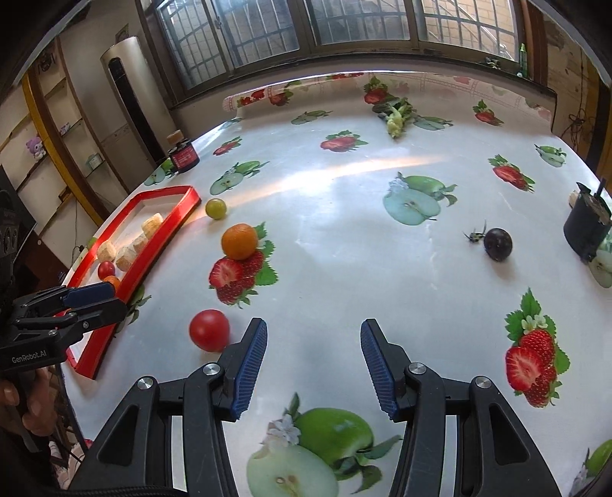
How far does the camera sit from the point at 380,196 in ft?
0.77

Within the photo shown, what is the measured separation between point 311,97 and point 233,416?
648 millimetres

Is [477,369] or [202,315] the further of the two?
[202,315]

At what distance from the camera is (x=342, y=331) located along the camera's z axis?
15.8 cm

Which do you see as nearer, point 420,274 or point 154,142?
point 420,274

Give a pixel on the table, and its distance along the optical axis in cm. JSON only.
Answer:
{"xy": [344, 199], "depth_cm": 24.4}

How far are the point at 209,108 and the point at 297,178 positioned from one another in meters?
1.80

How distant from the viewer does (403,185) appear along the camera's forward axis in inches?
9.49

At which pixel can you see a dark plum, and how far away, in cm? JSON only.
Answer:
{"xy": [497, 244], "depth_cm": 14.8}

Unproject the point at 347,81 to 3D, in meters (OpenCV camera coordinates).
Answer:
(0.086, -0.442, 0.441)

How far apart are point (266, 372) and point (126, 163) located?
233.7 cm

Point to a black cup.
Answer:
(587, 229)

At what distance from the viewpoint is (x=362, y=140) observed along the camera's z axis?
0.33m

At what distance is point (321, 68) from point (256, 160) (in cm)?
112.5

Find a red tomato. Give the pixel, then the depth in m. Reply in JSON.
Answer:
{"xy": [209, 330], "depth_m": 0.152}

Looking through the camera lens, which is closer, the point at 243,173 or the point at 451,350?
the point at 451,350

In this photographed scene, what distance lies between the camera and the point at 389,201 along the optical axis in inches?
8.99

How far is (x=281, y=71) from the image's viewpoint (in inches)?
42.17

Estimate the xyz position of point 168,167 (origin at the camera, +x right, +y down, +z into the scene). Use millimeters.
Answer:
(-339, -226, 447)

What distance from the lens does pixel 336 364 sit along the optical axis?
144 mm

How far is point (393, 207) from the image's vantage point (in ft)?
0.73

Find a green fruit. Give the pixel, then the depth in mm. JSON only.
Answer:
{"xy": [215, 208], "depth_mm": 262}
